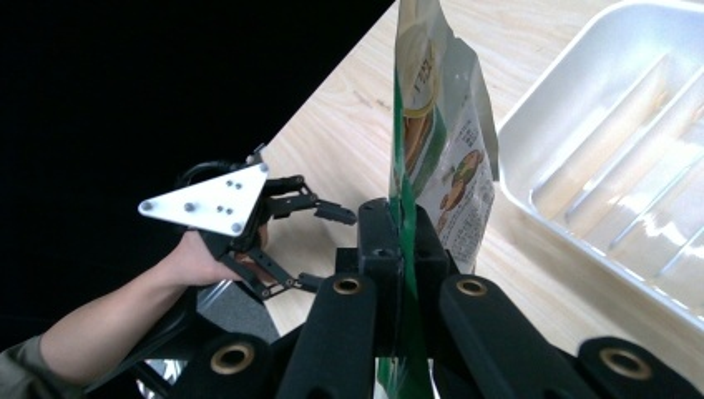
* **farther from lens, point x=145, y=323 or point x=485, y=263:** point x=145, y=323
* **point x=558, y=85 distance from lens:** 0.25 meters
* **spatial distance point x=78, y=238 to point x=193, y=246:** 0.82 meters
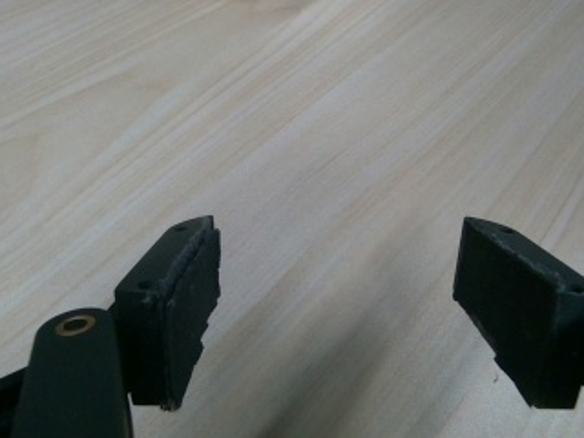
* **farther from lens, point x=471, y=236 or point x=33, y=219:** point x=33, y=219
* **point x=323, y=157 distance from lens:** 0.16 meters
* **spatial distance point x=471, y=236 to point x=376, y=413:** 0.06 meters
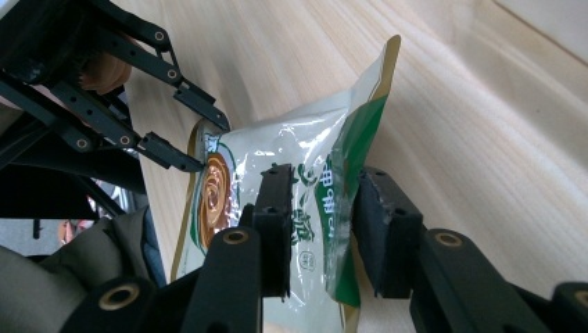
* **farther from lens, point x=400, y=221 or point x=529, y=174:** point x=529, y=174
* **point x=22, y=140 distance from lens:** 0.32 meters
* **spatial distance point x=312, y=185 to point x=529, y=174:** 0.10 meters
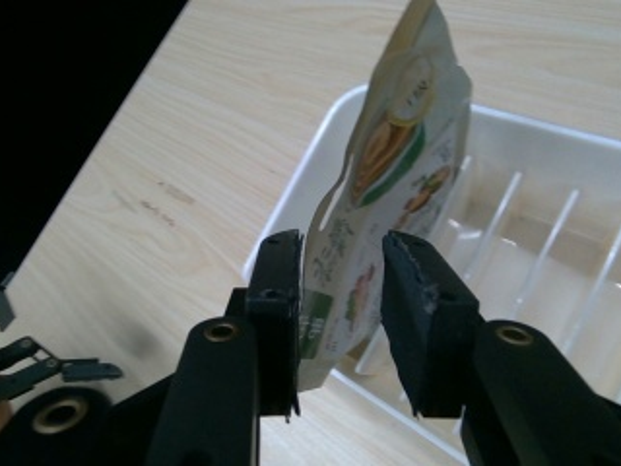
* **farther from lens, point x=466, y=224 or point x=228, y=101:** point x=228, y=101
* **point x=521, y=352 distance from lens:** 0.06 meters
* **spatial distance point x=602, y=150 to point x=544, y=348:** 0.14 meters
